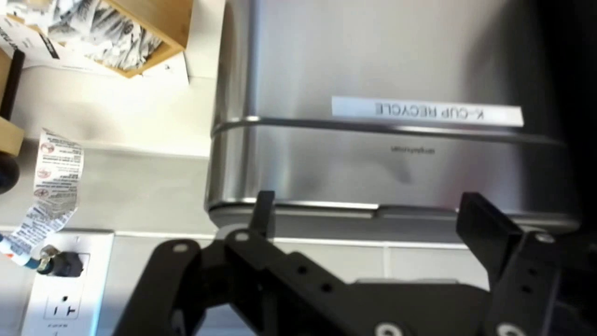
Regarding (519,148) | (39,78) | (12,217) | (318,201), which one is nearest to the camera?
(318,201)

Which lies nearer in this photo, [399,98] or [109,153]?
[399,98]

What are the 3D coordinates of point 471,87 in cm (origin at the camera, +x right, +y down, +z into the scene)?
(10.7, -5.1, 21.5)

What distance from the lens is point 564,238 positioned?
215mm

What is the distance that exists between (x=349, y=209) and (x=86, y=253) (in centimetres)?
33.3

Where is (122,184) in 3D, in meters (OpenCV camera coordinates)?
(-0.213, 0.017, 0.409)

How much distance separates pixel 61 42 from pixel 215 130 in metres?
0.178

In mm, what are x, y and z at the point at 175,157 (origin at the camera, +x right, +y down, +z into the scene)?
(-157, -15, 429)

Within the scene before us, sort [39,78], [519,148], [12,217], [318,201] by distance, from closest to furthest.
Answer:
[318,201], [519,148], [12,217], [39,78]

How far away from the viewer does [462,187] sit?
0.196 m

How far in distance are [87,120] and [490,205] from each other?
17.23 inches

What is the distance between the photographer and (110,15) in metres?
0.265

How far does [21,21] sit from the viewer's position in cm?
26.3

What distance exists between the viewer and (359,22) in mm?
221

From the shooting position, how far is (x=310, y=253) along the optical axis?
42.2 cm

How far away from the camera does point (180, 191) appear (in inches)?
16.47

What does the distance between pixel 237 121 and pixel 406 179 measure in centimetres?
10.2

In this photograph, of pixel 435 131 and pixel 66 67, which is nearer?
pixel 435 131

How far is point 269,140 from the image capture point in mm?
192

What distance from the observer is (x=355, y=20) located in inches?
8.71

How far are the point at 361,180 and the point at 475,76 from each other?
0.104 metres

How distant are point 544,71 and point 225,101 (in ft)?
0.683

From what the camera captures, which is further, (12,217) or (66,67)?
(66,67)
